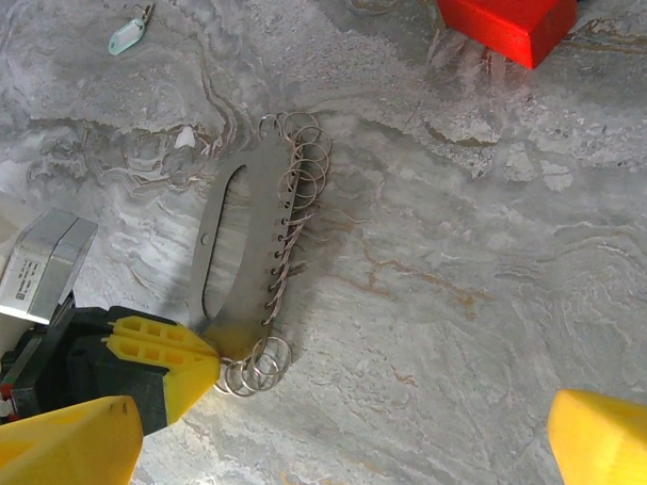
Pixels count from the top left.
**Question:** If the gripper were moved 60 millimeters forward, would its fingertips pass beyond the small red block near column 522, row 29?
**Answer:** Nope

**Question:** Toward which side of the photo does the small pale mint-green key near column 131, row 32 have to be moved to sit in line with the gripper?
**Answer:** Right

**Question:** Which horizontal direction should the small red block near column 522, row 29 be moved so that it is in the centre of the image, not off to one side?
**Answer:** Left

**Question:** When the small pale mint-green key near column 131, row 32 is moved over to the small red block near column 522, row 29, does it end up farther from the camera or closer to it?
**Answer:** Closer

